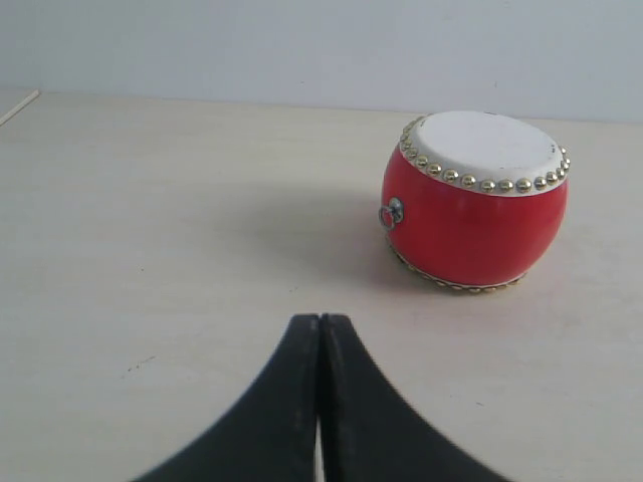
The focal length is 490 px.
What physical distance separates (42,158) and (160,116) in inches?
6.02

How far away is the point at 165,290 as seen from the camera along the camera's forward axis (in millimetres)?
380

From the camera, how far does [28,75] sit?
0.673m

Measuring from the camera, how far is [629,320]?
0.377 meters

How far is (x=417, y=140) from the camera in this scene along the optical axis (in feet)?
1.213

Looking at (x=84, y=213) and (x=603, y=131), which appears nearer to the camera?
(x=84, y=213)

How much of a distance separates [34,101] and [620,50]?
76.5cm

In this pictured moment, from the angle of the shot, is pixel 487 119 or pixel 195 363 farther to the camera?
pixel 487 119

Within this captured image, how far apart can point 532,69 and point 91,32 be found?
57.3 cm

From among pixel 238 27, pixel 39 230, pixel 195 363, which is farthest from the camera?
pixel 238 27

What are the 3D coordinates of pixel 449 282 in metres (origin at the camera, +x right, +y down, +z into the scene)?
(0.100, 0.049, 0.381)

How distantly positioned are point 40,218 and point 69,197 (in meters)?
0.037

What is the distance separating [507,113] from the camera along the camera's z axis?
2.283 ft

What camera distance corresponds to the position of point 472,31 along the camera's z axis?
0.628 metres

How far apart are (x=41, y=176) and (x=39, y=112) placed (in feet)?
0.561

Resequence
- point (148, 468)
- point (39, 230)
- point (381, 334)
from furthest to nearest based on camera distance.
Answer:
point (39, 230)
point (381, 334)
point (148, 468)

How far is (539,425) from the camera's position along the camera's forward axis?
0.301 metres

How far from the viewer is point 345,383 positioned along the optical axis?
0.278 feet

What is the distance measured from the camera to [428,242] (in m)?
0.365

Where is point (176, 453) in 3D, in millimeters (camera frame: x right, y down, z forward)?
(-80, 130, 277)

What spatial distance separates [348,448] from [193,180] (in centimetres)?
47.4

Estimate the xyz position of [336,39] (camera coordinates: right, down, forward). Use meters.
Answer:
(0.021, -0.230, 0.636)
